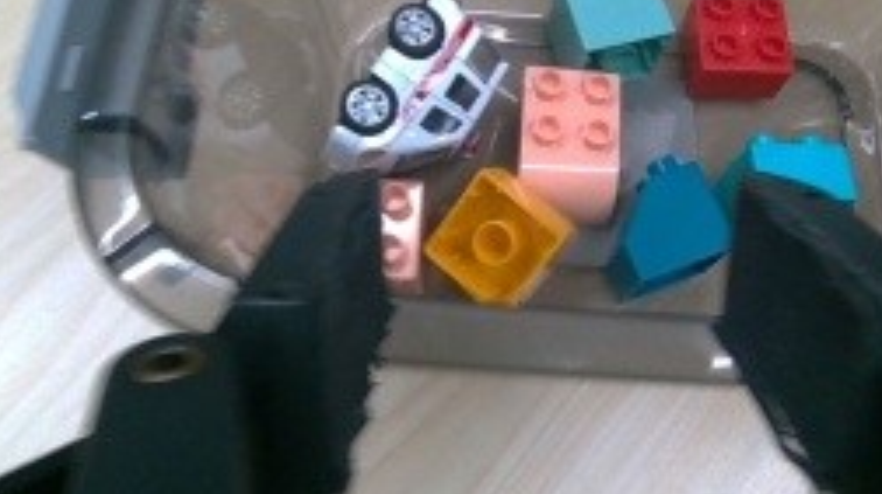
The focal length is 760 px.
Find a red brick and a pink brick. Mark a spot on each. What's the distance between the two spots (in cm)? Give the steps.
Red brick: pixel (740, 43), depth ≈ 25.7 cm
Pink brick: pixel (568, 138), depth ≈ 24.2 cm
Gap across the image ≈ 6.8 cm
Depth gap = 25.7 − 24.2 = 1.5 cm
Straight-line distance = √(gap across the image² + depth gap²) = √(6.8² + 1.5²) = 7.0 cm
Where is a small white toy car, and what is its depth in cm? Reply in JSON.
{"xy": [418, 89], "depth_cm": 22.7}
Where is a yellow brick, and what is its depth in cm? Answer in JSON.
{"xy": [498, 232], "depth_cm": 22.7}
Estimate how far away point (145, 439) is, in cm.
6.0
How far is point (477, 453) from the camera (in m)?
0.23
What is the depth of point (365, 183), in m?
0.10
